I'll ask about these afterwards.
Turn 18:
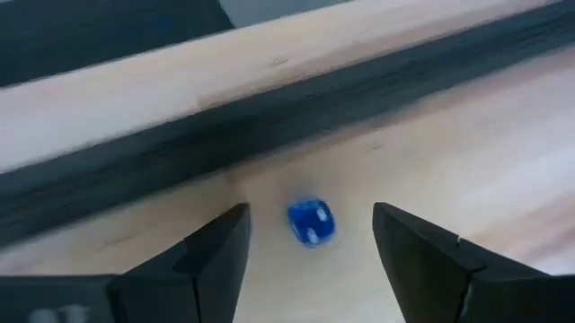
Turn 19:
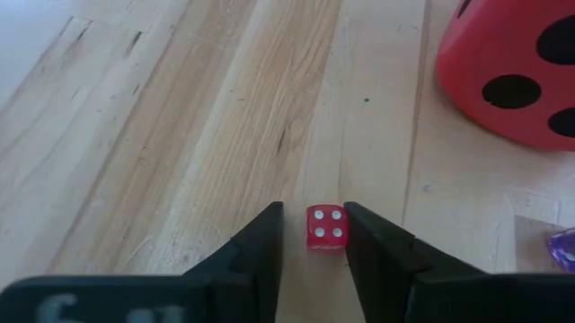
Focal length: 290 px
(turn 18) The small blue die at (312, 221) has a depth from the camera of eleven centimetres.
